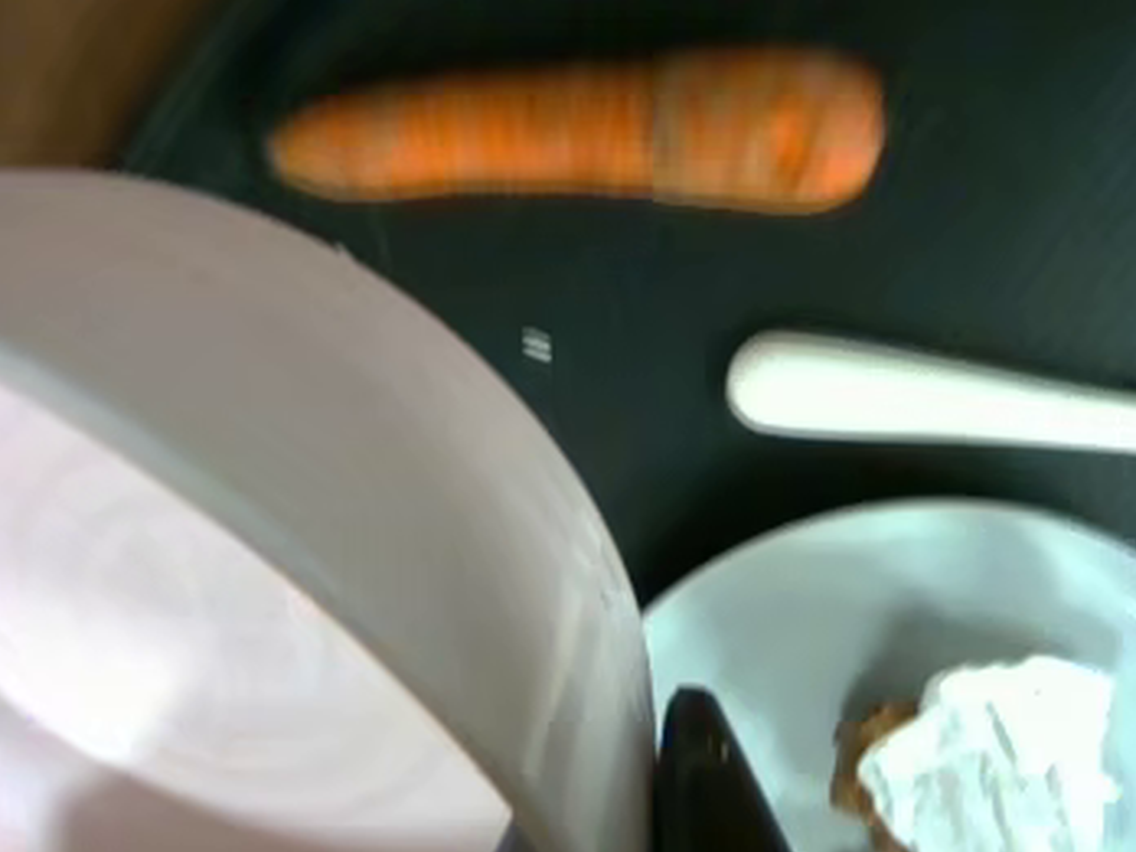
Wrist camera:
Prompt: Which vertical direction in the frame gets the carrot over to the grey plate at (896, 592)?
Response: down

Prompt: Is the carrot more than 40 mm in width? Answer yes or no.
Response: no

